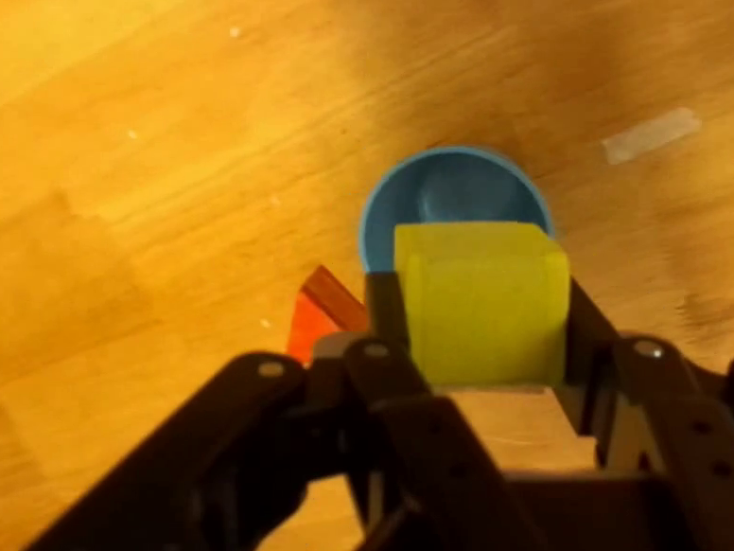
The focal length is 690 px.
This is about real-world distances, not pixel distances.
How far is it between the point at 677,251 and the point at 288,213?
19.7 cm

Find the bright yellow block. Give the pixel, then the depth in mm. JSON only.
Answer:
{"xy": [484, 311], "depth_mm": 146}

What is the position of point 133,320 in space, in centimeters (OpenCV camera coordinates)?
(-14.5, 2.8, 42.9)

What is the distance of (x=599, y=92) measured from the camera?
1.051ft

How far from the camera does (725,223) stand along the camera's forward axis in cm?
32.4

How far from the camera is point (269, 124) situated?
1.202 feet

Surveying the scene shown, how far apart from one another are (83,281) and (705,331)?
0.353 metres

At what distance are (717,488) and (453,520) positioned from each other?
3.5 centimetres

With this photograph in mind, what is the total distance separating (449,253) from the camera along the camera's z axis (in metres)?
0.149

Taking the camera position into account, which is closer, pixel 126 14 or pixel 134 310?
pixel 126 14

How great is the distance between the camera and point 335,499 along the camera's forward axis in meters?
0.440

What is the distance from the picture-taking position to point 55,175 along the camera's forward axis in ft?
1.345

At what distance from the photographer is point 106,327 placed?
43.5cm

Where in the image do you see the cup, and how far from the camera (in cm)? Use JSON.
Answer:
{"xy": [455, 176], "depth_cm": 32.7}

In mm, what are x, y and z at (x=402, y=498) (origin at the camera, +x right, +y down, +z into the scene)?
(5, 29, 90)

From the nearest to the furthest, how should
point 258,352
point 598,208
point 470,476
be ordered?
point 470,476
point 258,352
point 598,208

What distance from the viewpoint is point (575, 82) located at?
1.054ft

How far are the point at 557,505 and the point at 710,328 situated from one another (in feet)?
0.939

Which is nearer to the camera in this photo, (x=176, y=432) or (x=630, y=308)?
(x=176, y=432)
